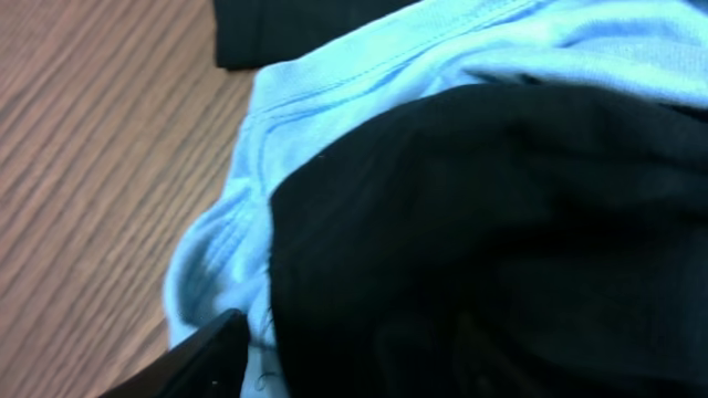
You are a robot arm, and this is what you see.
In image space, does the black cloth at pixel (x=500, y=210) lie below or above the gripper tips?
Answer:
above
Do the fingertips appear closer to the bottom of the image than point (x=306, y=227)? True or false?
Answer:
true
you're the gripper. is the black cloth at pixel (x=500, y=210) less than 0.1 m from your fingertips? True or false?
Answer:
true
